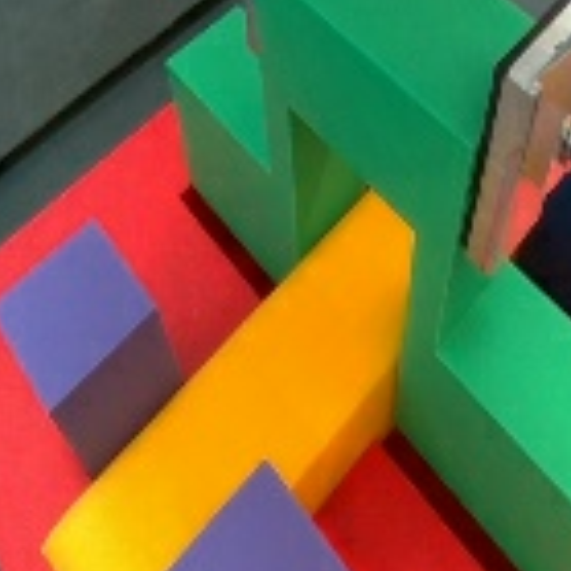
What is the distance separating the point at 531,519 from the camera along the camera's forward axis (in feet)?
0.528

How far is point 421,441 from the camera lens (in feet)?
0.634

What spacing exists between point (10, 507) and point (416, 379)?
0.123 metres

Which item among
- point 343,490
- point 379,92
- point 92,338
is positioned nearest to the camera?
point 379,92

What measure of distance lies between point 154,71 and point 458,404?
25.0 cm

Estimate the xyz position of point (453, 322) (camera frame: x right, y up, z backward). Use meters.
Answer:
(0.043, -0.007, -0.163)

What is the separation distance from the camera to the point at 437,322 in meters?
0.154

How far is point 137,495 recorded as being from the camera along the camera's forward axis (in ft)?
0.542

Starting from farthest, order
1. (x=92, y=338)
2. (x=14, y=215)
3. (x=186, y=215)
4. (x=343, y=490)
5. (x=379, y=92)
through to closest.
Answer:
(x=14, y=215)
(x=186, y=215)
(x=343, y=490)
(x=92, y=338)
(x=379, y=92)

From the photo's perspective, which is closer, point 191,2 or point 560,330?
point 560,330

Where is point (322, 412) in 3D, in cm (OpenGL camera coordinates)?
(1.0, -2.5, -17.0)

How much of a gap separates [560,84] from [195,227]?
15.8cm

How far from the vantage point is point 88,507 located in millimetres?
165

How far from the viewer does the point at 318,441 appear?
16.7 cm

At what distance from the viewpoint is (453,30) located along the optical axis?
12.8 centimetres

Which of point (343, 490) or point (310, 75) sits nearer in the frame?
point (310, 75)

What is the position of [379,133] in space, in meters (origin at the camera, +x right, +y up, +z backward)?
(0.020, 0.024, -0.135)

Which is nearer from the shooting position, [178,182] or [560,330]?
[560,330]

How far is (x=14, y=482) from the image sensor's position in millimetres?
202

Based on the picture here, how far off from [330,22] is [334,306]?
0.069 m

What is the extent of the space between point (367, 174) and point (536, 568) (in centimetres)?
9.5

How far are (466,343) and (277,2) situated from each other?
79 mm

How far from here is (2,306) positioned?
0.536 feet
